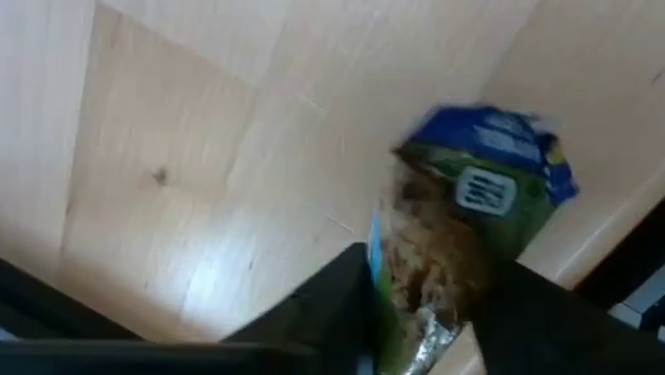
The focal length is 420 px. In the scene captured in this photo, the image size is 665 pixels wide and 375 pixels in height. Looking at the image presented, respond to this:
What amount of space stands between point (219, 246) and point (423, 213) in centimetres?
8.2

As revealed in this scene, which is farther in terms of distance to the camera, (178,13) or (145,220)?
(145,220)

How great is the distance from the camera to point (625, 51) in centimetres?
8.8

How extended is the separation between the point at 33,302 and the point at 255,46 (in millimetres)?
124

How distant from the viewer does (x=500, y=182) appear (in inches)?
3.13

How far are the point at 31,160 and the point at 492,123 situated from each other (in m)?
0.155

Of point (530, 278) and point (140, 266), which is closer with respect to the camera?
point (530, 278)

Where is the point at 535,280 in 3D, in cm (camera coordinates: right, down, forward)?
(3.9, 1.8, 7.6)

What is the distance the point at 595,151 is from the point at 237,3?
3.89 inches

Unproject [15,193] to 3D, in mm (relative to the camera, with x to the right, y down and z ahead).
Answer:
(-116, 2, 161)

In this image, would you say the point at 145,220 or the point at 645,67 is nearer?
the point at 645,67

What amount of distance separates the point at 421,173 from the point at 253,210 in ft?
0.212

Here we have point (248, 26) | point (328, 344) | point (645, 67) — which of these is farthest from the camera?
point (248, 26)

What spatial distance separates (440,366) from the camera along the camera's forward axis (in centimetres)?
13.3

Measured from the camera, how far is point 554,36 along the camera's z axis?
0.091 m

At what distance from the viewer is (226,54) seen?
0.116m

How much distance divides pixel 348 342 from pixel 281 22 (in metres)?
0.080

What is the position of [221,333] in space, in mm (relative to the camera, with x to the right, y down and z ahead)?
(-41, 54, 156)

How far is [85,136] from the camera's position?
141 millimetres

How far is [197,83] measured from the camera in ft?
0.401

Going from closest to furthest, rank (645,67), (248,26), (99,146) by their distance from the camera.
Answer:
(645,67) → (248,26) → (99,146)

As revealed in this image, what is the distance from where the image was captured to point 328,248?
130 mm

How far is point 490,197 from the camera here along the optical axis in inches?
3.17
